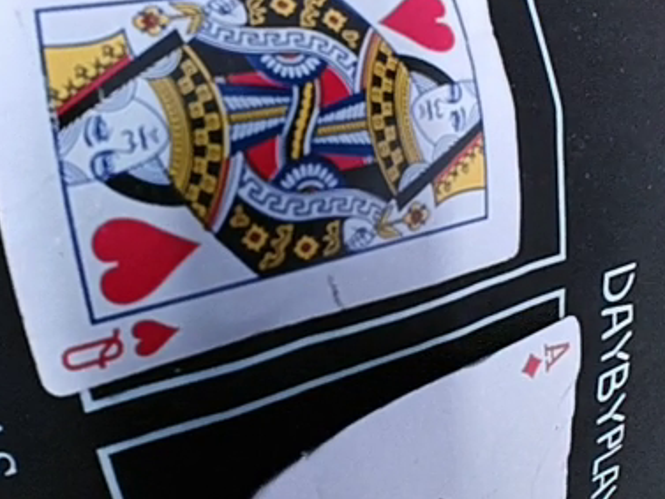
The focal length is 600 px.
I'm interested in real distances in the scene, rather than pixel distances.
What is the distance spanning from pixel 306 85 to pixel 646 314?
107mm

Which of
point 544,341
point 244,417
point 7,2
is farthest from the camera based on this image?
point 544,341

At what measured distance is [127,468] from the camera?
3.19 inches

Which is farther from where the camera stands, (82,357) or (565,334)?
(565,334)

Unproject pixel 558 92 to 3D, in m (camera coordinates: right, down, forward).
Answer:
(0.046, -0.032, 0.115)

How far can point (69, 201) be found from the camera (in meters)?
0.07

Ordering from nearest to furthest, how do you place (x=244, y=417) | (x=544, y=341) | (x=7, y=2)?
1. (x=7, y=2)
2. (x=244, y=417)
3. (x=544, y=341)

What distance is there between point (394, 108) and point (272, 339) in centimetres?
4.1

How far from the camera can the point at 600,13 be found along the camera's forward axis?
0.391ft

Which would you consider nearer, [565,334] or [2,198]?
[2,198]

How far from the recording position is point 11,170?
0.227 feet

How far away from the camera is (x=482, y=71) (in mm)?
103

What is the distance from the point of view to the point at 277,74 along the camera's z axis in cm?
8.5

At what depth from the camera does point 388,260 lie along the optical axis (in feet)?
0.32

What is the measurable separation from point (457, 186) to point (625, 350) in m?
0.07

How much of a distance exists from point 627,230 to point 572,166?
2.6 centimetres

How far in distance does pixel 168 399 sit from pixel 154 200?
29 millimetres

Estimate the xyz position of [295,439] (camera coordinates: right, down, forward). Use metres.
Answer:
(-0.006, 0.031, 0.094)

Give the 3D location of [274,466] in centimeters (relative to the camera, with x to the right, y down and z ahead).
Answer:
(-0.9, 3.5, 9.3)

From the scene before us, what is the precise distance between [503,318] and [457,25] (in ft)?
0.18

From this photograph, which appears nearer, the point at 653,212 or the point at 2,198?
the point at 2,198

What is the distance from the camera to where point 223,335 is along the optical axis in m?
0.09

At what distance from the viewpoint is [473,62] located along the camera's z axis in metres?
0.10
